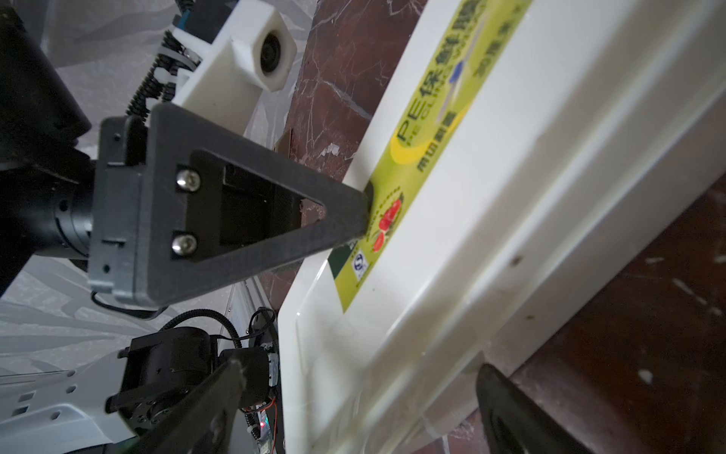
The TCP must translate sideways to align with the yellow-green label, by 35 mm to the right.
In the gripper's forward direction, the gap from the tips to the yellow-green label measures 24 mm.
